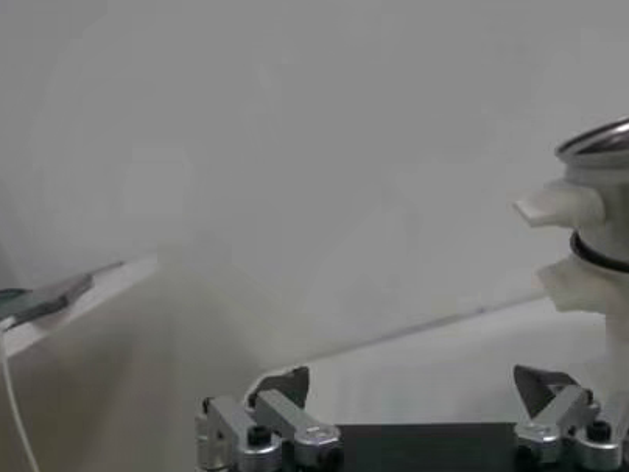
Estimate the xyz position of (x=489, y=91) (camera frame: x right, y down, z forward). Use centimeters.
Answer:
(22.5, -18.6, 63.7)

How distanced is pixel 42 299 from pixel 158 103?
347mm

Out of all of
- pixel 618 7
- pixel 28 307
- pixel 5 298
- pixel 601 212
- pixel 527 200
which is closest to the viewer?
pixel 601 212

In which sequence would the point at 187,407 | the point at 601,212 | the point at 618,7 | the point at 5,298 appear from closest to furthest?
the point at 601,212 < the point at 618,7 < the point at 5,298 < the point at 187,407

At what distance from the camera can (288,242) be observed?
725 millimetres

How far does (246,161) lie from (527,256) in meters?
0.403

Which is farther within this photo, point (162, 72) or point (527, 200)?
point (162, 72)

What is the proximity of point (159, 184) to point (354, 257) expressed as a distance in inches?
11.34

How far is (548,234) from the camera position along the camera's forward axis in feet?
2.146

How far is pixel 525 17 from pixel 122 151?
1.845ft

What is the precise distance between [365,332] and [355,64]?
1.194 feet

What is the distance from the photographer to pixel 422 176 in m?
0.673

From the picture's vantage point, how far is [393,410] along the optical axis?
1.681ft

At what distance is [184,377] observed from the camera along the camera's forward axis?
797mm

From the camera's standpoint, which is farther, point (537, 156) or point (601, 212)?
point (537, 156)

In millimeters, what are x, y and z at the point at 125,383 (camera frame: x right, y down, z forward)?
(-285, 227, 818)

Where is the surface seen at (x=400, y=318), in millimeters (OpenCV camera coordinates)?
(124, 117, 714)

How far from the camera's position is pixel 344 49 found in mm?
665

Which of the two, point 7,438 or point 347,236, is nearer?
point 347,236

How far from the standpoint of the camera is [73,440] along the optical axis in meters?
0.855

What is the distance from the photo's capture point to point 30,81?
0.760 m

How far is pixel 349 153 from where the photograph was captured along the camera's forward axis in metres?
0.687

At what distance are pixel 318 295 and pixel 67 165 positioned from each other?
0.394 m
